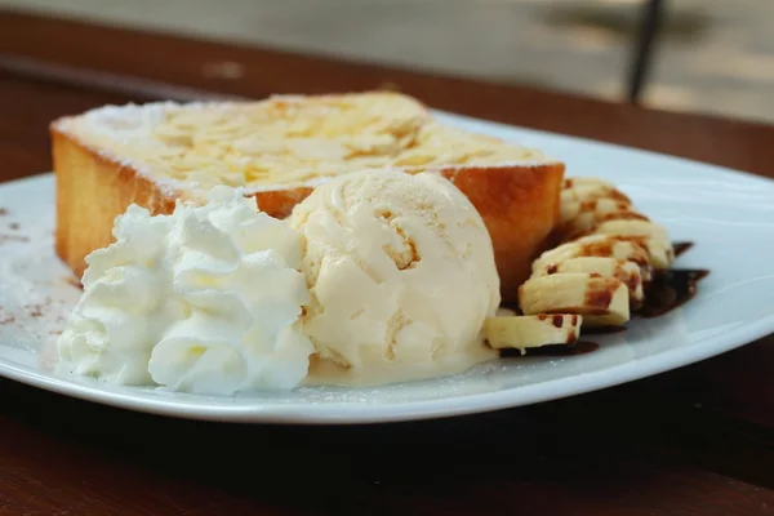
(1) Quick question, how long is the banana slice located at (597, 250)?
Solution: approximately 2.9 centimetres
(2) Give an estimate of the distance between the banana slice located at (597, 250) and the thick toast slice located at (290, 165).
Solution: approximately 8.5 centimetres
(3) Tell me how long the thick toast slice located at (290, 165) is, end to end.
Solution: approximately 14.0 centimetres
